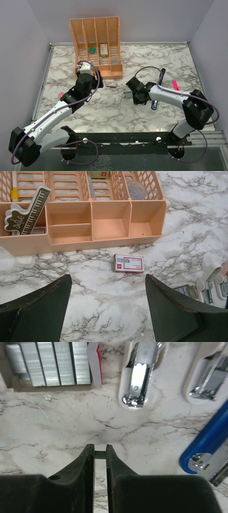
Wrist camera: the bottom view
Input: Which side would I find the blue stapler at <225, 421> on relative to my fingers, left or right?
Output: The blue stapler at <225, 421>? right.
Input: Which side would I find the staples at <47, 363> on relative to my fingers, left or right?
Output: The staples at <47, 363>? left.
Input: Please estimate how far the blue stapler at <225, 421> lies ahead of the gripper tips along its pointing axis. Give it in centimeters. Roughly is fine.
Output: About 2cm.
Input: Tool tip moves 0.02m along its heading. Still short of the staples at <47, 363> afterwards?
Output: Yes
